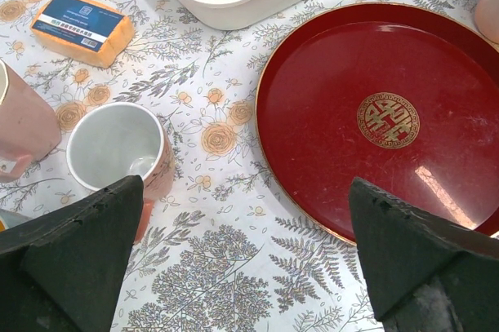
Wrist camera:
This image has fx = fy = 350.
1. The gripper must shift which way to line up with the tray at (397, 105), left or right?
With the gripper as reference, the tray at (397, 105) sits to the right.
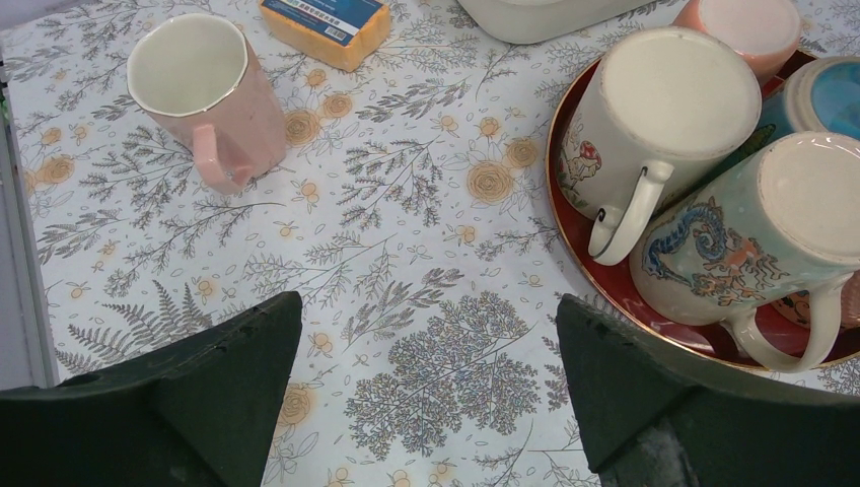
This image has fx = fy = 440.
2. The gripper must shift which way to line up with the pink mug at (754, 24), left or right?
With the gripper as reference, the pink mug at (754, 24) sits to the right.
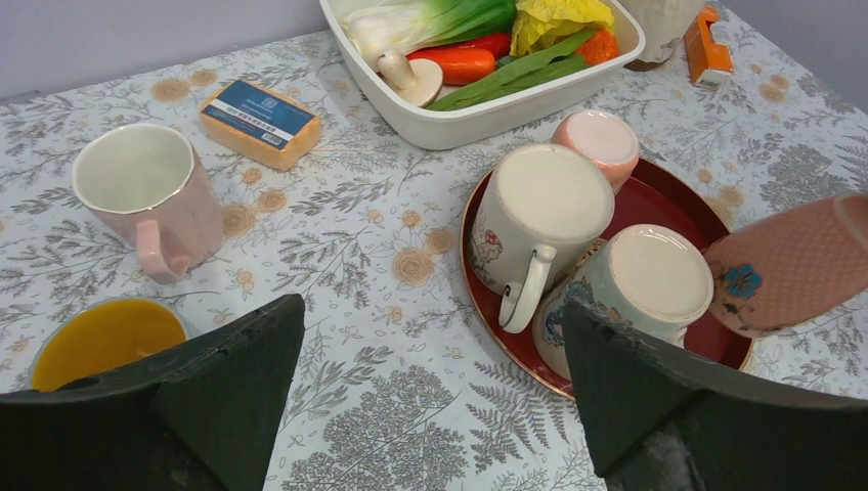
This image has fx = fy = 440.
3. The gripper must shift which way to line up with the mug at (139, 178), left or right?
With the gripper as reference, the mug at (139, 178) sits to the left.
